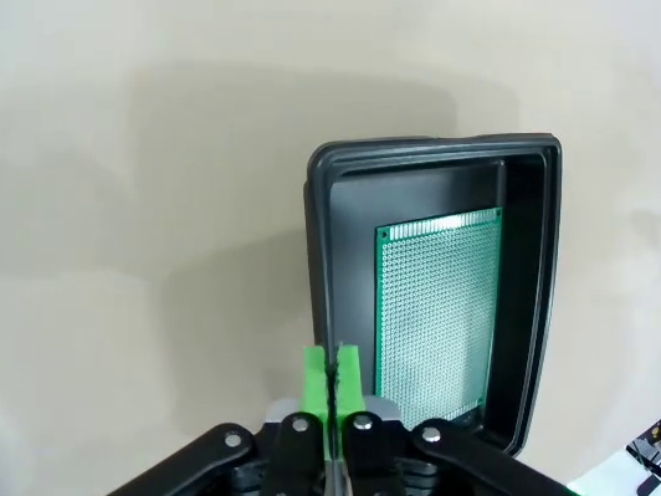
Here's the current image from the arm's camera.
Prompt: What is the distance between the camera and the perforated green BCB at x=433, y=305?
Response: Approx. 190 mm.

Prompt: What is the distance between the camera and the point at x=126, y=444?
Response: Approx. 216 mm.

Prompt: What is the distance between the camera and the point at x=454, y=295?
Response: Approx. 193 mm.

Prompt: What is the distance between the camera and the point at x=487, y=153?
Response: Approx. 158 mm.

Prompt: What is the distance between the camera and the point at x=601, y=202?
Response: Approx. 284 mm.

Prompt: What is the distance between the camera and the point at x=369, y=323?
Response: Approx. 178 mm.

